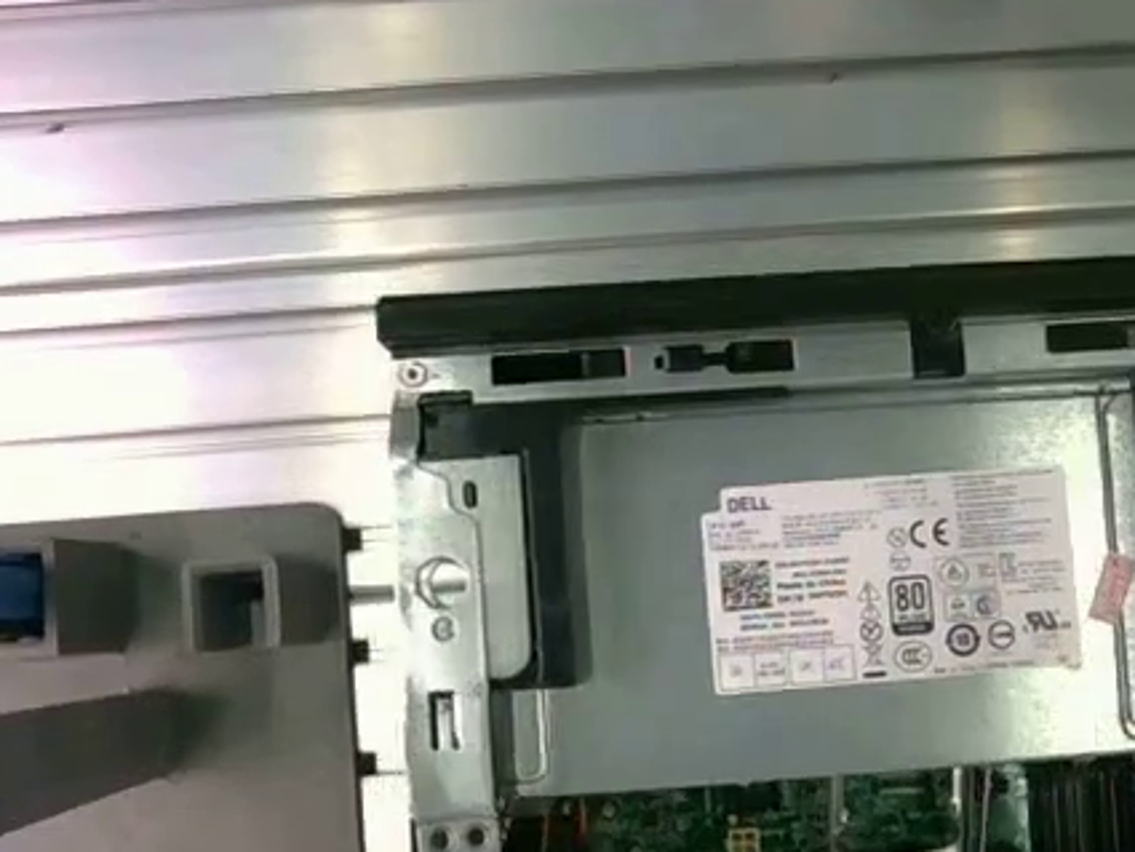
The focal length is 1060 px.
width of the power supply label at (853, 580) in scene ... 1.6 inches
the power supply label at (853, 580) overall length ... 3.0 inches
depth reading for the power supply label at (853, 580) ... 8.7 inches
